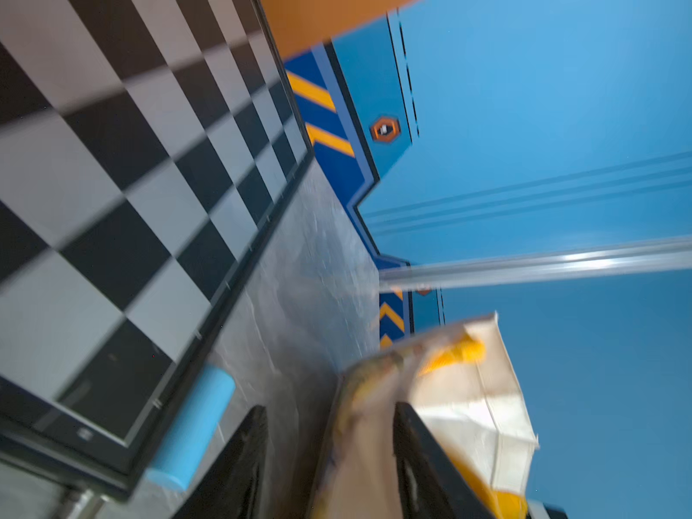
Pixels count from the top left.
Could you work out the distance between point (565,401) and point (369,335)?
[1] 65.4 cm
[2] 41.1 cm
2
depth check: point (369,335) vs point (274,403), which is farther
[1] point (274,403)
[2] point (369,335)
2
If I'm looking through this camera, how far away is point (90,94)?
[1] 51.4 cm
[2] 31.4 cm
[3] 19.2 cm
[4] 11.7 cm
4
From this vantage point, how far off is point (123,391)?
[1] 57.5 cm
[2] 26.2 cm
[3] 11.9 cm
3
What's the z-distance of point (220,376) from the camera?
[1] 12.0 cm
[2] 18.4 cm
2
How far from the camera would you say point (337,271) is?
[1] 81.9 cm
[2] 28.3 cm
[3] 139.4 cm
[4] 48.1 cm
4
